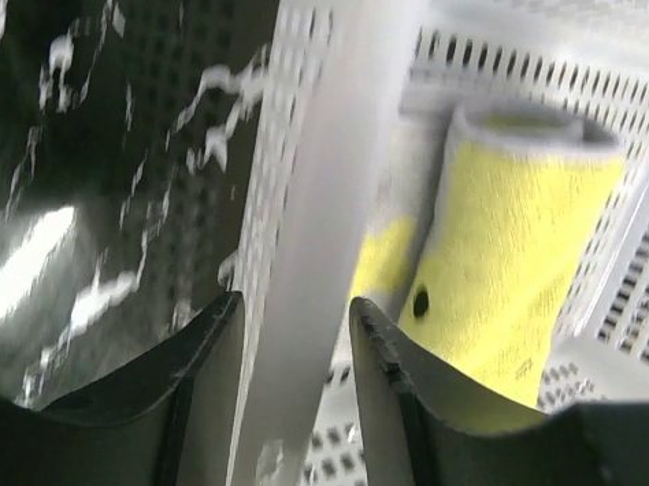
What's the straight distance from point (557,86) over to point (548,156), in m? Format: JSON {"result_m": 0.079}
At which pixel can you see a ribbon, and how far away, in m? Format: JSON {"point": null, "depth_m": null}
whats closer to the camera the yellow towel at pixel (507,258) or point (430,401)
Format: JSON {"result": "point (430,401)"}
